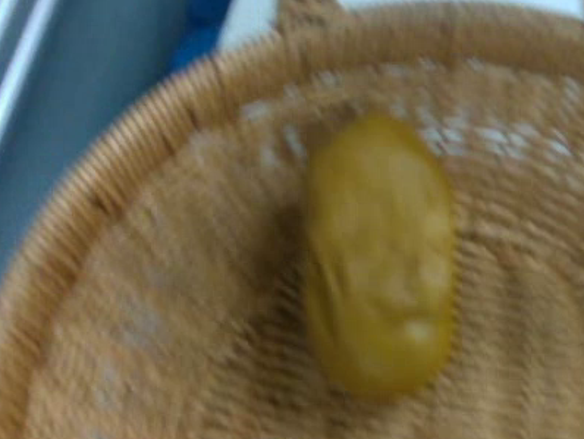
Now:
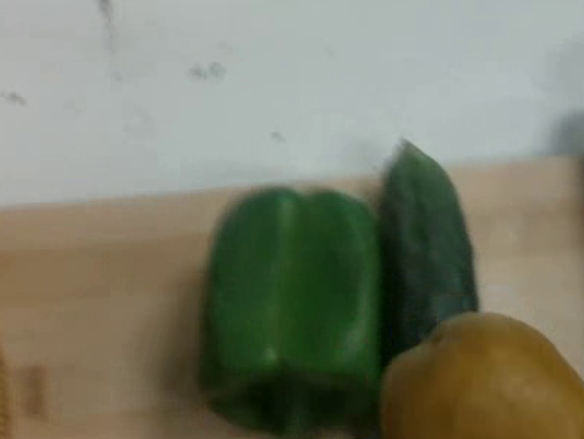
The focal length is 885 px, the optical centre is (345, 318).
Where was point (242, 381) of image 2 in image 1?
out of view
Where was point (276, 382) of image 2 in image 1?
out of view
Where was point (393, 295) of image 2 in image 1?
out of view
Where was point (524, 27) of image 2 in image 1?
out of view
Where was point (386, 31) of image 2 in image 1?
out of view
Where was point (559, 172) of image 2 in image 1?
out of view
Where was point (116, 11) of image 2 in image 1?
out of view
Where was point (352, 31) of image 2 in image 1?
out of view
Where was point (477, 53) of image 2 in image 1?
out of view
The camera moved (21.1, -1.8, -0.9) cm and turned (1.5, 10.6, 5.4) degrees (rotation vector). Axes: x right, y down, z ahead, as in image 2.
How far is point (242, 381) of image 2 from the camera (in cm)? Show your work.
Match in image 1: out of view, so can't triangulate
Depth by eye ≈ 29.9 cm
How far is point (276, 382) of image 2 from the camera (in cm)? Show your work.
Match in image 1: out of view, so can't triangulate
Depth by eye ≈ 30.9 cm
